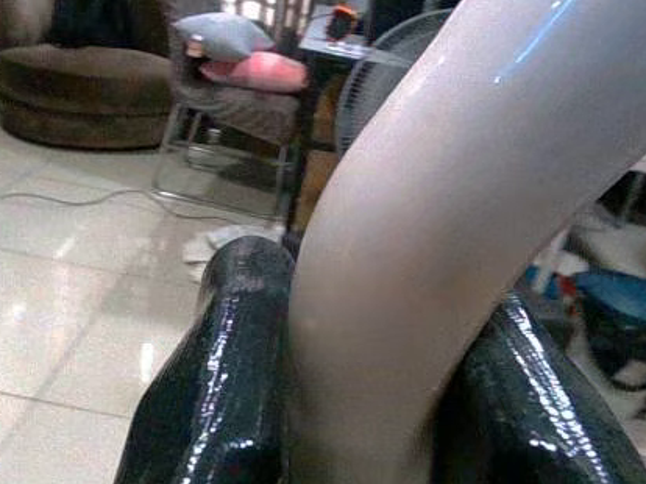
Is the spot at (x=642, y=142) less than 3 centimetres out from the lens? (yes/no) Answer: no
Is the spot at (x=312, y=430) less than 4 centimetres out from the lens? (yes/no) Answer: no
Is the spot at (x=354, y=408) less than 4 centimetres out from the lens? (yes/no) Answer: no
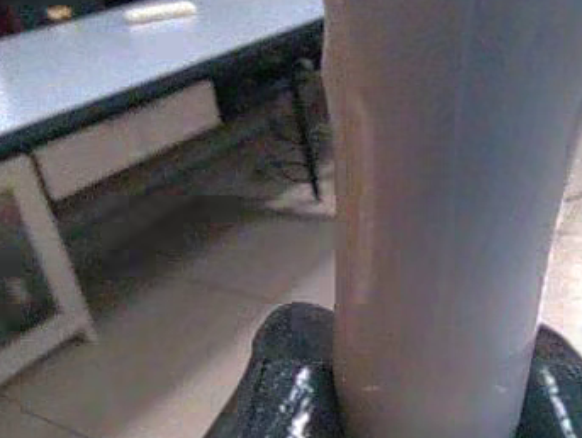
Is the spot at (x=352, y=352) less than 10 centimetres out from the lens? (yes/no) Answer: yes
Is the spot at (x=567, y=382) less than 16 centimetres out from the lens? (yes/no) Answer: yes
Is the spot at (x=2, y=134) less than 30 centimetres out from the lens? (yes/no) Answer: no
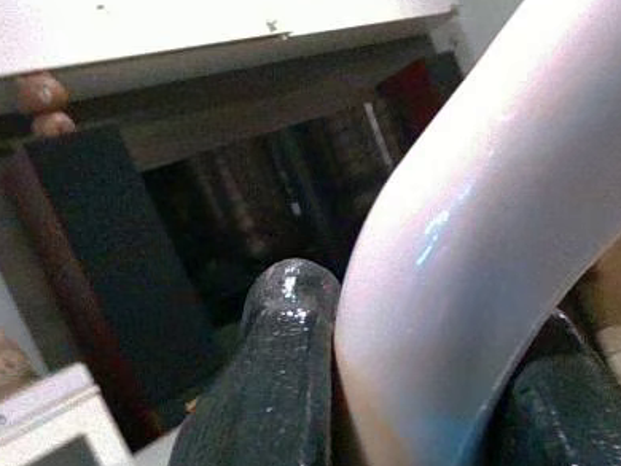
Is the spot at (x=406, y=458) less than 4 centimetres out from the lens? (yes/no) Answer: no
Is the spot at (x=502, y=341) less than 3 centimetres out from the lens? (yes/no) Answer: no
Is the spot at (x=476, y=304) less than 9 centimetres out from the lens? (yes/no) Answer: yes
